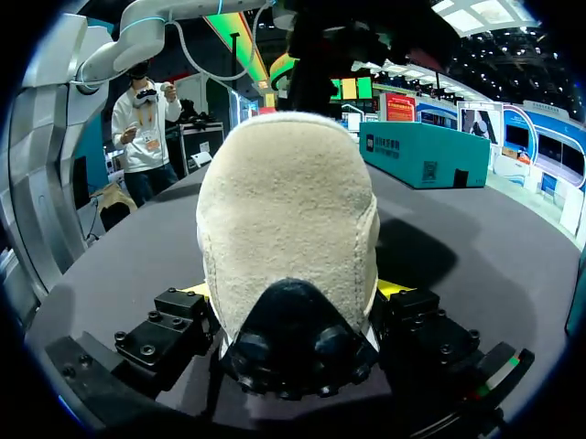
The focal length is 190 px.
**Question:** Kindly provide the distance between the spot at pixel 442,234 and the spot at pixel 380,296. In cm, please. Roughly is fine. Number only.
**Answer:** 19

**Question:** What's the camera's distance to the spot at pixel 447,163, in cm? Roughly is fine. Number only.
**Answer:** 33

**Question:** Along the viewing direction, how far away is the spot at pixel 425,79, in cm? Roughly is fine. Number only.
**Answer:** 466

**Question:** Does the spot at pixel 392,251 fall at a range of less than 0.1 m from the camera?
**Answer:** Nope

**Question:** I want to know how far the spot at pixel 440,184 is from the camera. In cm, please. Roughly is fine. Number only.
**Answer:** 35

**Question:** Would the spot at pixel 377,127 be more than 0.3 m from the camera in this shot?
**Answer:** Yep

